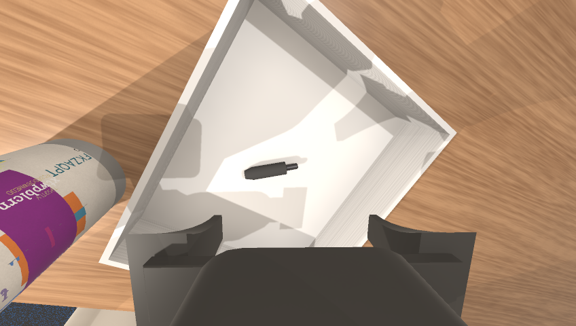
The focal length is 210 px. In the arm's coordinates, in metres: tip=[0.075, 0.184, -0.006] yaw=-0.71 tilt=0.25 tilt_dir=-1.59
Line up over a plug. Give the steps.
Plug: at (269, 170)
Spot straight below the gripper: (277, 174)
Error right in the picture ≈ -0.009 m
Error up in the picture ≈ 0.008 m
Picture right, in the arm's axes = (cos(yaw), sin(yaw)) = (cos(-0.71), sin(-0.71)) = (0.758, -0.652)
Picture up, in the arm's axes = (-sin(yaw), cos(yaw)) = (0.652, 0.758)
Move = error right × picture right + error up × picture up = -0.009 × (0.758, -0.652) + 0.008 × (0.652, 0.758) = (-0.002, 0.012) m
New position = tip + move = (0.075, 0.184) + (-0.002, 0.012) = (0.073, 0.196) m
Length of the move = √((-0.002)² + 0.012²) = 0.012 m
Lined up already (within 0.02 m)? 0.012 < 0.02, so yes
